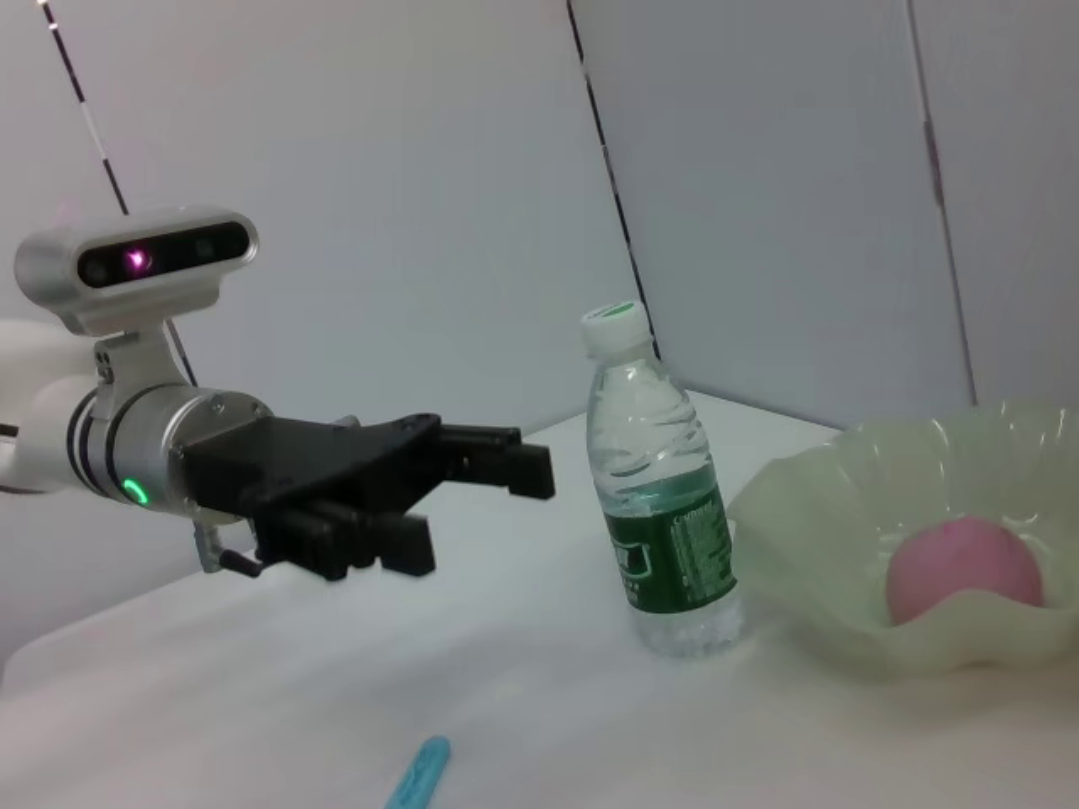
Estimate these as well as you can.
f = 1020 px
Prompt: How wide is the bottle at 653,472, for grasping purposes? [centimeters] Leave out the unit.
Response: 5.7

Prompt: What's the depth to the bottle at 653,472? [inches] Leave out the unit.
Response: 19.0

